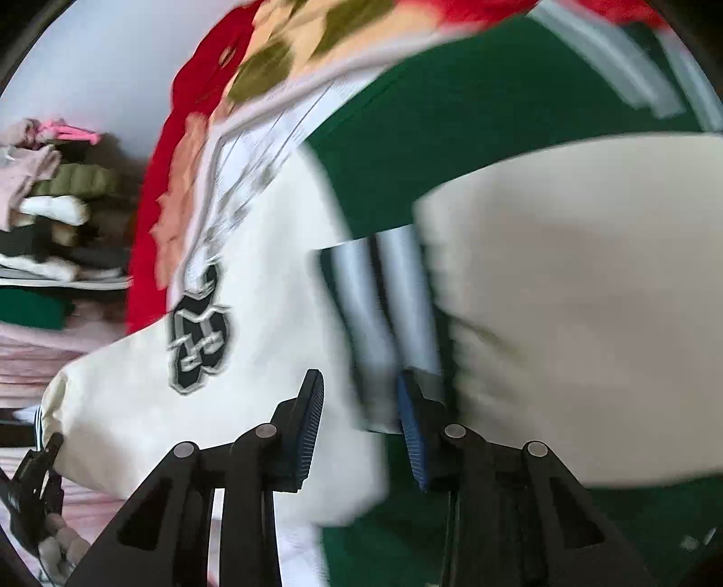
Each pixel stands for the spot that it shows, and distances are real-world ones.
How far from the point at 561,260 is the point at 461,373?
5.8cm

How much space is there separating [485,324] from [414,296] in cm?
3.0

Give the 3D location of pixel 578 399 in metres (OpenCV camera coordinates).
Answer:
(0.081, 0.035, 0.074)

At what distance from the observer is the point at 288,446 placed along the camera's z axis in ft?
0.230

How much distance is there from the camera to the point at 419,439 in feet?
0.241

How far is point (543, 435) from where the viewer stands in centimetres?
8.0

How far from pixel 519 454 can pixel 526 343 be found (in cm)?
4.1

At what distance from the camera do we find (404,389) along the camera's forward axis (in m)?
0.100

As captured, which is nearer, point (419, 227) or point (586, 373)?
point (586, 373)

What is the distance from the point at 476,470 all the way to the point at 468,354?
4.9 cm

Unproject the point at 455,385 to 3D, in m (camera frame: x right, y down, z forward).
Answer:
(0.037, 0.032, 0.100)

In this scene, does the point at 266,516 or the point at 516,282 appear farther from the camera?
the point at 516,282

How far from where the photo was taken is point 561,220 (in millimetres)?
79

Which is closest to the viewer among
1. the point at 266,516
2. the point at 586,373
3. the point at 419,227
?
the point at 266,516

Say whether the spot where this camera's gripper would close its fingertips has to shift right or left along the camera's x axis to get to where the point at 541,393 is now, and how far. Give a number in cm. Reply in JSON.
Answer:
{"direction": "right", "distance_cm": 6.6}

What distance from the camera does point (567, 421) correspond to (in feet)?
0.248

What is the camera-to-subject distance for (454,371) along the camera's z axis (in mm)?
100

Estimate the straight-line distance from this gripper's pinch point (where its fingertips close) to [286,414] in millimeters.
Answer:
52

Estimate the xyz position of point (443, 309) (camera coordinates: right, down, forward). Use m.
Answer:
(0.031, 0.002, 0.103)

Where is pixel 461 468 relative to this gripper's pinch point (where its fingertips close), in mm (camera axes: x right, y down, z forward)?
(25, 6, -71)

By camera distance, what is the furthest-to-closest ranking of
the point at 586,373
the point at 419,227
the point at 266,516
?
the point at 419,227, the point at 586,373, the point at 266,516

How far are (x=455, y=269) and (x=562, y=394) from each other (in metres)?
0.065

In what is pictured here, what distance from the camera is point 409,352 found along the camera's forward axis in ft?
0.358

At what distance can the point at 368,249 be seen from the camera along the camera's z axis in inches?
4.70

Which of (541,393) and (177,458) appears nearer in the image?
(177,458)

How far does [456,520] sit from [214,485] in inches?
2.56
